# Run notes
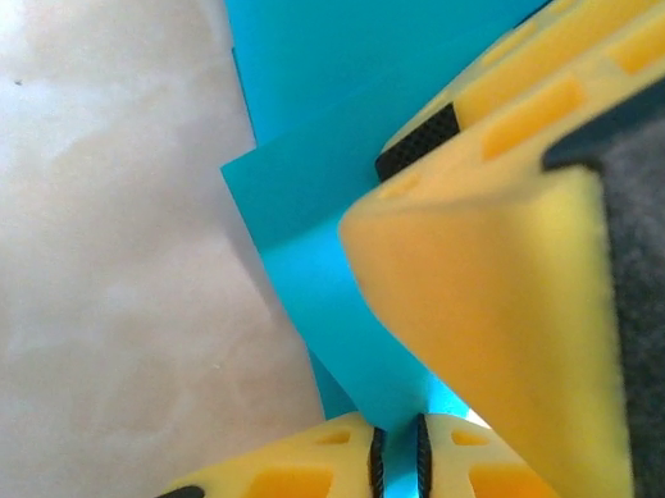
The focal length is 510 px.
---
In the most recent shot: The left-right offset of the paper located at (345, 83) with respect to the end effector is 0.4 inches left.
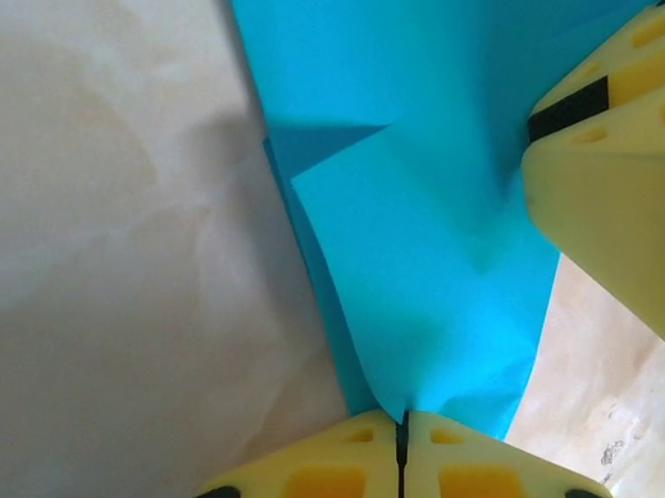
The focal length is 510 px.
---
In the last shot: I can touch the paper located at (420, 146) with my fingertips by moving 0.1 inches right, 2.0 inches up and 0.6 inches forward.
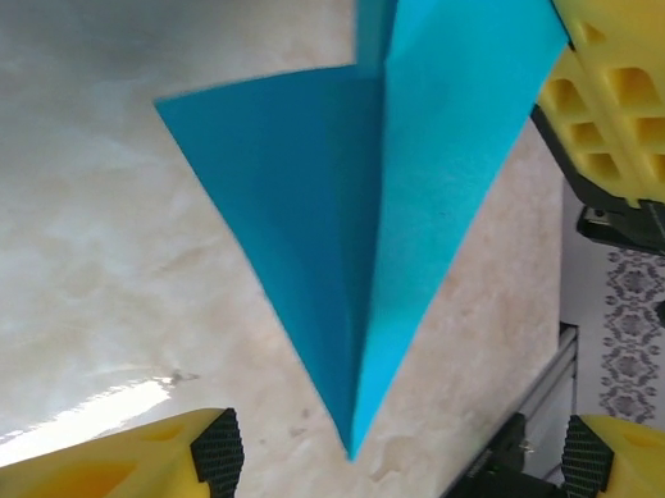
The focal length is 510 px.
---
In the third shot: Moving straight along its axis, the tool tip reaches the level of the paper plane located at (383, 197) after 0.9 inches.
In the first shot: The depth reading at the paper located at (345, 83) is 3.3 inches.
